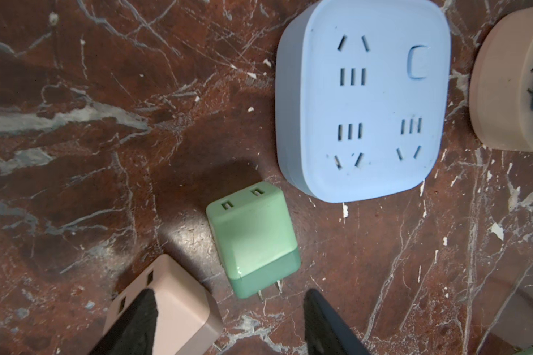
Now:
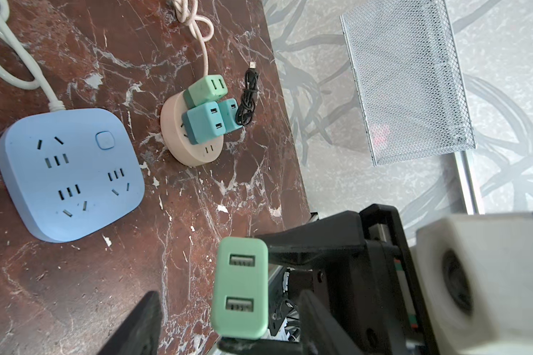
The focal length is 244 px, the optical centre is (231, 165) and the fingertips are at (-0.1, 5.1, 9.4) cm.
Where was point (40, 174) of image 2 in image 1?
[328, 91]
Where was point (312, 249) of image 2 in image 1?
out of view
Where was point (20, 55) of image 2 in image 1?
out of view
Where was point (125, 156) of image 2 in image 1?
[433, 99]
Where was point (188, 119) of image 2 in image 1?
out of view
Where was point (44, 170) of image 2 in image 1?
[334, 87]
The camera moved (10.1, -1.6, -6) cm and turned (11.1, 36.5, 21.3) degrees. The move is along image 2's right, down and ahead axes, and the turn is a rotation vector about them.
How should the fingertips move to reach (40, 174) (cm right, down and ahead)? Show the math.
Same point in image 1: (328, 91)
Lens distortion: small
With the camera's turn undone = (328, 91) rotated by (-11.1, -36.5, -21.3) degrees = (146, 142)
Disparity in x = 146 - 40 = 106 px
Pixels from centre = 146 - 231 = -85 px
Depth = (focal length * move right - pixels from centre * move ahead) / disparity = (244 * 10.1 - (-85) * (-6)) / 106 = (2464.4 - 510) / 106 = 1954.4 / 106 = 18.4 cm
Right of the camera = (x - centre x) * depth / focal length = (40 - 231) * 18.4 / 244 = -14.4 cm
Down from the camera = (y - centre y) * depth / focal length = (174 - 165) * 18.4 / 244 = 0.7 cm
Offset = (right, down, depth) - fingertips = (-14.4, 0.7, 18.4) - (-0.1, 5.1, 9.4) = (-14.3, -4.4, 9.0) cm
Between the fingers? no
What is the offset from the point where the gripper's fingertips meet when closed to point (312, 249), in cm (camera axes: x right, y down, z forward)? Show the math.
Same point in image 1: out of view, so can't triangulate
Estimated depth: about 13.9 cm
Right of the camera: about 4.6 cm
Down from the camera: about 4.5 cm
Offset = (right, down, depth) - fingertips = (4.6, 4.5, 13.9) - (-0.1, 5.1, 9.4) = (4.7, -0.6, 4.5) cm
Between the fingers? no
